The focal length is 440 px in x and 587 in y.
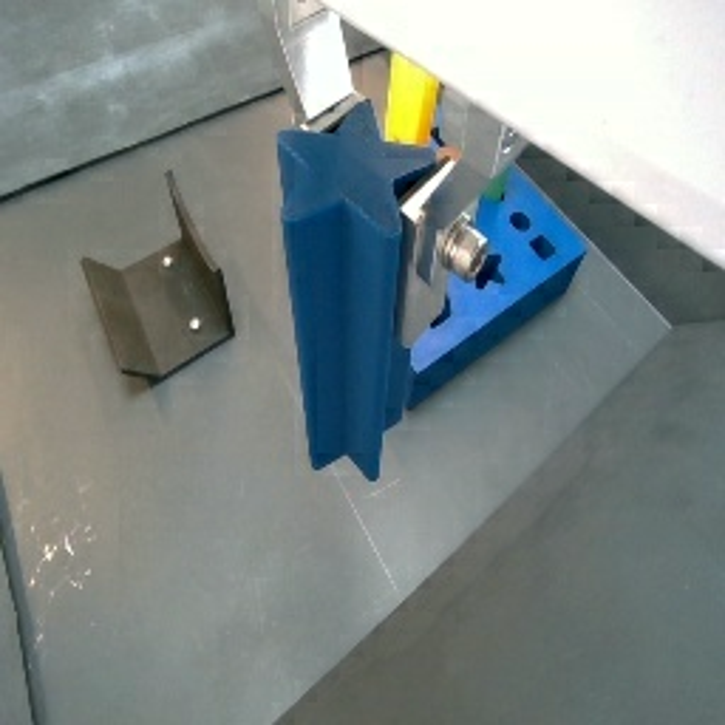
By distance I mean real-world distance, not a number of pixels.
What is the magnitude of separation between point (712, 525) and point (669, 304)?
278 millimetres

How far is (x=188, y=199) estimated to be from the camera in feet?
1.747

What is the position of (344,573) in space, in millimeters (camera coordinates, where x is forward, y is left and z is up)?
(357, 8, -128)

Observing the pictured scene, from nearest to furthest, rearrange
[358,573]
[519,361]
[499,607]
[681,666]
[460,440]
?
[681,666] → [499,607] → [358,573] → [460,440] → [519,361]

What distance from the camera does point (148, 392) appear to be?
418 mm

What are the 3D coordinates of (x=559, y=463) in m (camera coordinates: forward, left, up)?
(0.392, -0.183, -0.067)

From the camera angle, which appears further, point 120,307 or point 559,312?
point 559,312

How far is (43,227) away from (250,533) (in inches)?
14.72

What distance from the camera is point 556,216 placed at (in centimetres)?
47.7

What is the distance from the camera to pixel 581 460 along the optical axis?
380 millimetres

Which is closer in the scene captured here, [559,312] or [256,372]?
[256,372]

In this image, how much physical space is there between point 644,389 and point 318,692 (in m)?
0.357

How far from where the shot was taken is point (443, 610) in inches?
12.53

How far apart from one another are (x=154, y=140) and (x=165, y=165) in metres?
0.045

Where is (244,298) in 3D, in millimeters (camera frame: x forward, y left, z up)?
(472, 117, 51)

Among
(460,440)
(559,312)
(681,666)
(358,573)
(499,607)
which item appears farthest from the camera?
(559,312)

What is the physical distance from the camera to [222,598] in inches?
13.55

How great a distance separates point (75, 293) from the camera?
0.463m

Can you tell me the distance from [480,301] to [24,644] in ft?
1.401

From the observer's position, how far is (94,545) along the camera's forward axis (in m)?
0.356

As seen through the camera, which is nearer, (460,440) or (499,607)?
(499,607)

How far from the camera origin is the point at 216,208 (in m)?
0.529

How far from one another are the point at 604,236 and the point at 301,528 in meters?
0.433
